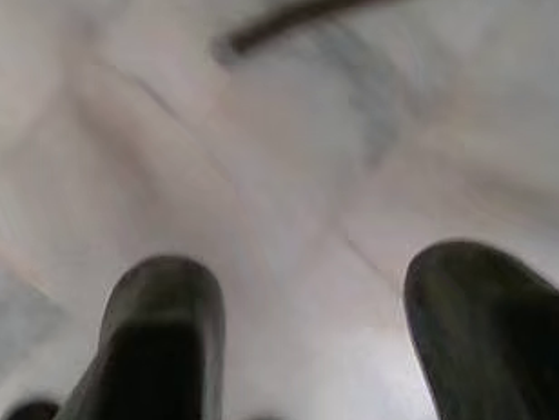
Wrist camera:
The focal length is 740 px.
The distance from the camera to the spot at pixel (x=512, y=53) is 68.5 cm.
The Euclidean distance from the spot at pixel (x=28, y=228) to the spot at pixel (x=314, y=226) measures 26.3 cm.
The segment joining the spot at pixel (x=271, y=37) and the spot at pixel (x=334, y=324) has a length of 26.3 cm.
The spot at pixel (x=271, y=37) lies at roughly 67.0 cm from the camera.
Looking through the camera, the spot at pixel (x=314, y=226) is about 65.8 cm away.
distance from the spot at pixel (x=40, y=340) to the spot at pixel (x=336, y=400) is roughly 26.8 cm
In this image, the depth of the spot at pixel (x=40, y=340) is roughly 63.9 cm.
